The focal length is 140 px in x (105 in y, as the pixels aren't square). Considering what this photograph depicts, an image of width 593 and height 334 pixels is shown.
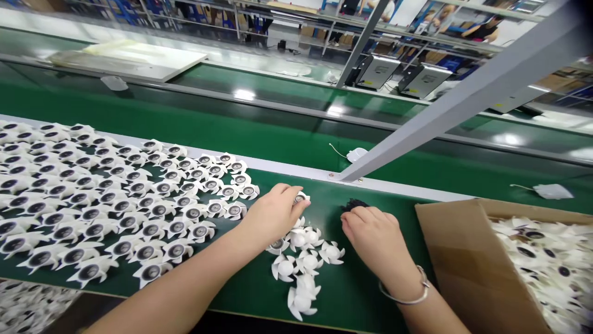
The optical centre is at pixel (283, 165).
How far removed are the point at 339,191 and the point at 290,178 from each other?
123 millimetres

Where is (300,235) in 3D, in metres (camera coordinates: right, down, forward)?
(0.029, 0.161, 0.249)

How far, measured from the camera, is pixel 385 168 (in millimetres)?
1275

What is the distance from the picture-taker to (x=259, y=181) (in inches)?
13.17

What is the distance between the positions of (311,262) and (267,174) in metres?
0.23

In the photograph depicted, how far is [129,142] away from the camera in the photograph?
1.073 feet

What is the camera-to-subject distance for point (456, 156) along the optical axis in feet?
3.53

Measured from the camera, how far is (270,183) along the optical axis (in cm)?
33.7

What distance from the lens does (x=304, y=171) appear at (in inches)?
13.85

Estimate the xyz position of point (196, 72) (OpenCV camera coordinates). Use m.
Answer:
(-0.381, -0.533, 0.621)

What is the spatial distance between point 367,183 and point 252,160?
29.1cm

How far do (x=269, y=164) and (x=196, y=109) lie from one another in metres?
0.43

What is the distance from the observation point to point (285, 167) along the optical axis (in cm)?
34.9

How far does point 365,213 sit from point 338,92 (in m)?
0.80

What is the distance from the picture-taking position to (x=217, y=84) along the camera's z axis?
0.60 meters

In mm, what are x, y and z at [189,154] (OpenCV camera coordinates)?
(-228, -36, 346)

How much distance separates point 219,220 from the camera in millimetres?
276
